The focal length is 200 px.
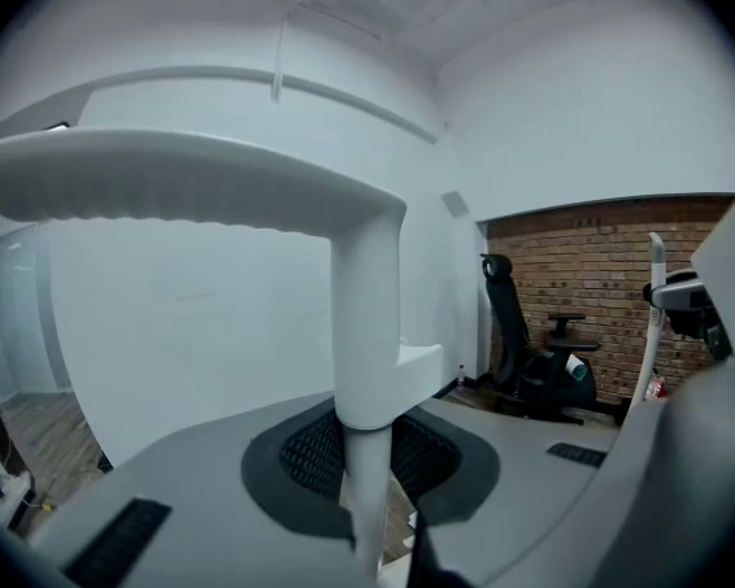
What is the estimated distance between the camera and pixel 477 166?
4.207ft

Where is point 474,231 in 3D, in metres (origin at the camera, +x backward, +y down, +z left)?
(-1.415, -0.496, -0.851)

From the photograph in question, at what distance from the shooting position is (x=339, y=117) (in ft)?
2.88

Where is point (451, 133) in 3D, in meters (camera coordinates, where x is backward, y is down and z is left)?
(-1.371, -1.419, -0.742)

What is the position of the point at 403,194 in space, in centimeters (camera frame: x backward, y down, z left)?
(-116.1, -63.7, -22.9)

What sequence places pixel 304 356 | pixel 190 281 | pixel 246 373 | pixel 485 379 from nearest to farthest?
pixel 190 281 < pixel 246 373 < pixel 304 356 < pixel 485 379

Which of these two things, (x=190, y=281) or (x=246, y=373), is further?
(x=246, y=373)

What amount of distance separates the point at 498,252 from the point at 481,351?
846mm

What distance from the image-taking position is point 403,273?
1.17m

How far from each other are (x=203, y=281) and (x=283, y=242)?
35.6 cm

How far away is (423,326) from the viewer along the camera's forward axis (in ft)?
4.29

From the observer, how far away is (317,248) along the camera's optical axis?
2.835 feet

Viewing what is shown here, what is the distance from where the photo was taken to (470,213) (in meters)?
1.40

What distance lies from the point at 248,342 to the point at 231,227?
462 mm

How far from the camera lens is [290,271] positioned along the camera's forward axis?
2.623 feet

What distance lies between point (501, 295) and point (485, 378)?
1.06m

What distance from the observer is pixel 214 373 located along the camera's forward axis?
629 millimetres

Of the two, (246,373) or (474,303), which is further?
(474,303)

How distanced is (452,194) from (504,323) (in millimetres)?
1003

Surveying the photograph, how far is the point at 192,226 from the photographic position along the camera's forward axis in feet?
1.85

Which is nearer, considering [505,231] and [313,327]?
[313,327]

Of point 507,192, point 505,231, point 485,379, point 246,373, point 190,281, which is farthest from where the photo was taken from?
point 485,379

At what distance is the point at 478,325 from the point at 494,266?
68.2 centimetres
